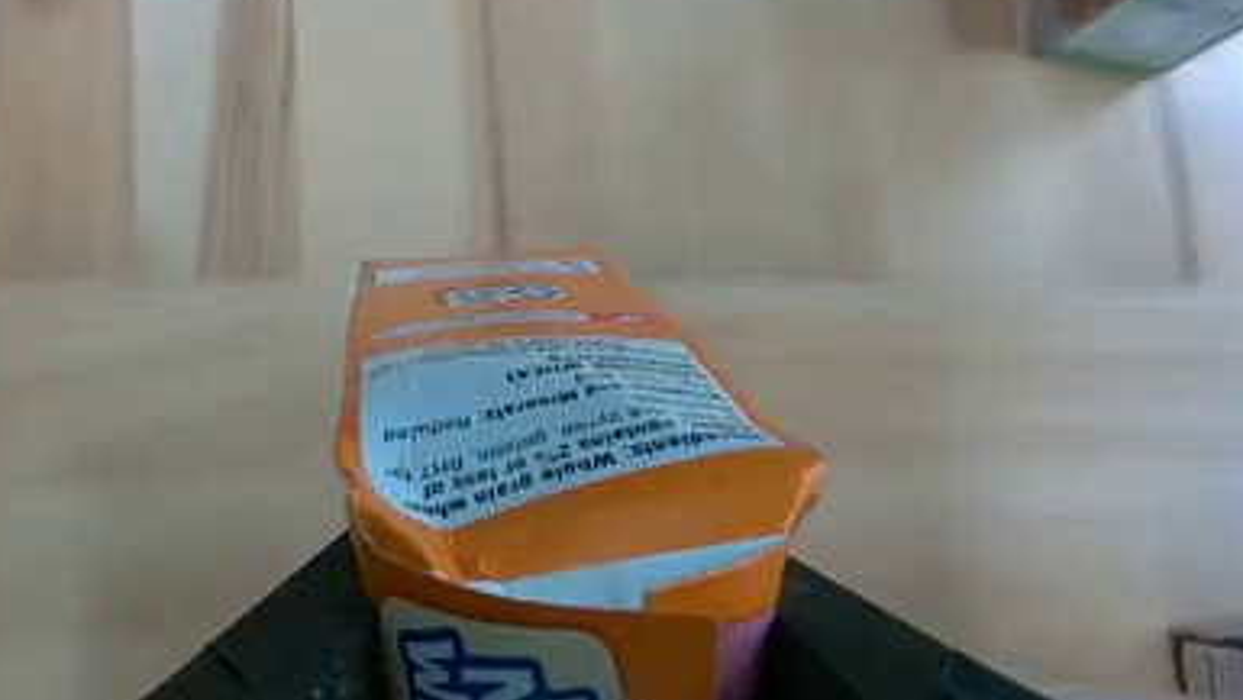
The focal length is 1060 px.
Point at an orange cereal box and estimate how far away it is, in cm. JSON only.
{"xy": [585, 488], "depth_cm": 8.2}
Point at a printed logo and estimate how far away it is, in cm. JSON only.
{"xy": [508, 691], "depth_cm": 8.0}
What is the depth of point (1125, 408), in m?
0.261
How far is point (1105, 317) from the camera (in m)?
0.263
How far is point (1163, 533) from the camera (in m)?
0.258
